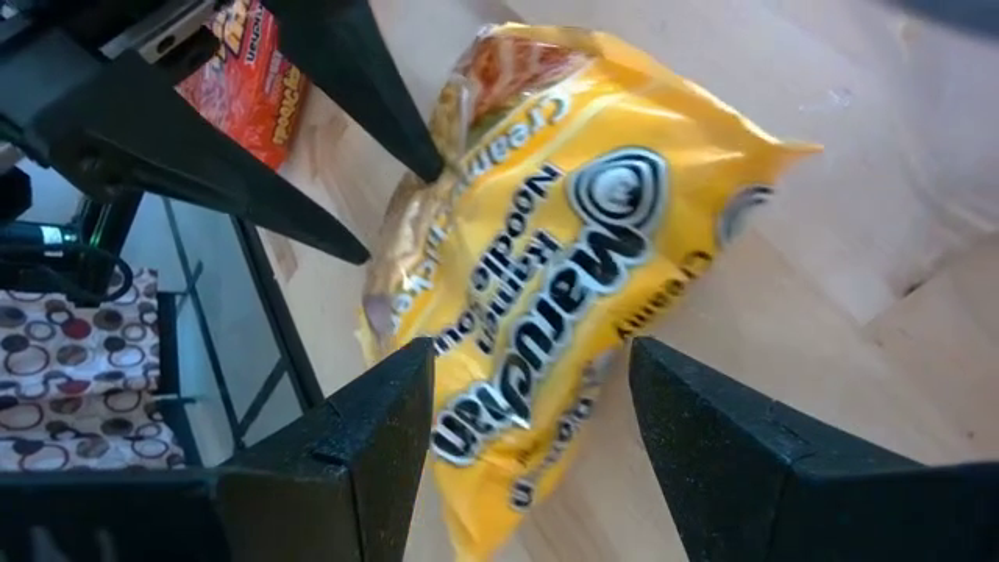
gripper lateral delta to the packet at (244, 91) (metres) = left: 0.143
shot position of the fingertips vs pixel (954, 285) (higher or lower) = lower
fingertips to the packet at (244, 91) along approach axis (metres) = 0.188
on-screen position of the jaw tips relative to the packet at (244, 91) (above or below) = below
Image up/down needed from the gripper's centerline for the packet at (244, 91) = up
